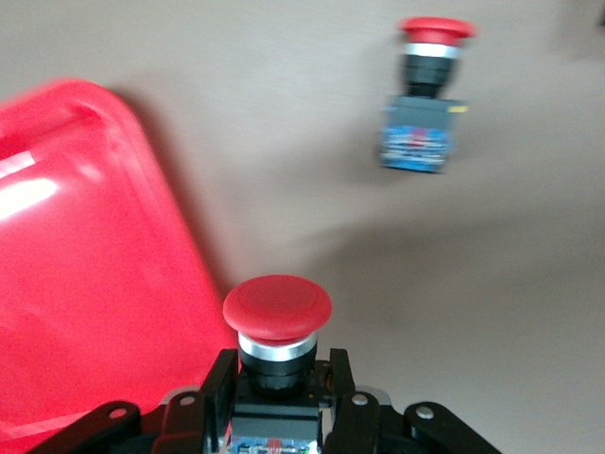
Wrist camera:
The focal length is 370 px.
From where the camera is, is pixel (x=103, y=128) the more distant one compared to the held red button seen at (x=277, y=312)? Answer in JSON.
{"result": true}
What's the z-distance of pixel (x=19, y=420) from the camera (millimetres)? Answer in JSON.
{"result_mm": 328}
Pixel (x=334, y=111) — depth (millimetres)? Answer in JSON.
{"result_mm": 223}
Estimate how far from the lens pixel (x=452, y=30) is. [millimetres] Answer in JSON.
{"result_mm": 179}
